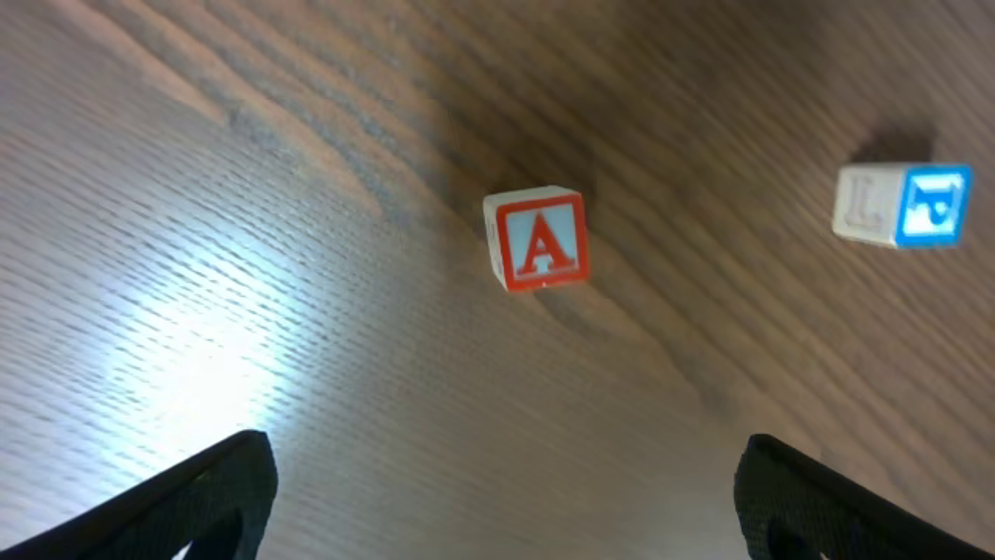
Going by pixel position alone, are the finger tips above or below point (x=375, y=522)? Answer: above
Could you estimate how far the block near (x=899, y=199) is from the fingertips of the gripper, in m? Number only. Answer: 0.187
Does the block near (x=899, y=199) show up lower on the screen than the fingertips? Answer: no
